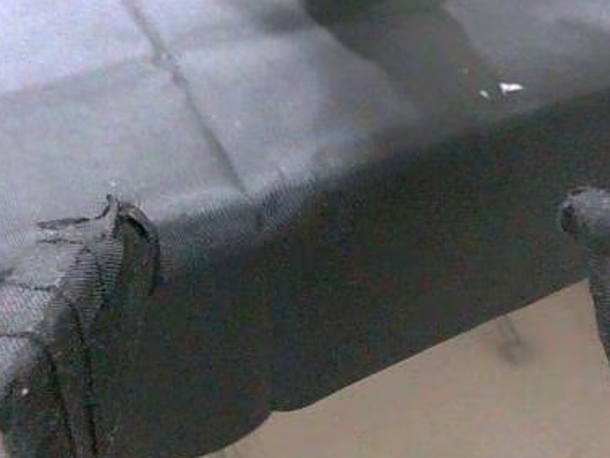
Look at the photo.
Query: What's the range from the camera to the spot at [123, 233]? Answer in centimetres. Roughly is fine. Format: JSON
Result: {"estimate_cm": 9}
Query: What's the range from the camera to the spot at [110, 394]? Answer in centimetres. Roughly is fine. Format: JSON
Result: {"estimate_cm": 9}
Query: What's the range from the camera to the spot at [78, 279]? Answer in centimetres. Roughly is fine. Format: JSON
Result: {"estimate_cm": 8}
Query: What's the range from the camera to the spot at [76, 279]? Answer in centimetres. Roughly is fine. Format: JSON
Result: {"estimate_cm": 8}
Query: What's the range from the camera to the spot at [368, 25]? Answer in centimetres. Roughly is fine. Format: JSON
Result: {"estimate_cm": 24}
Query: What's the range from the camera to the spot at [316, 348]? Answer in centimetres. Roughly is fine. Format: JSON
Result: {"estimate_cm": 23}
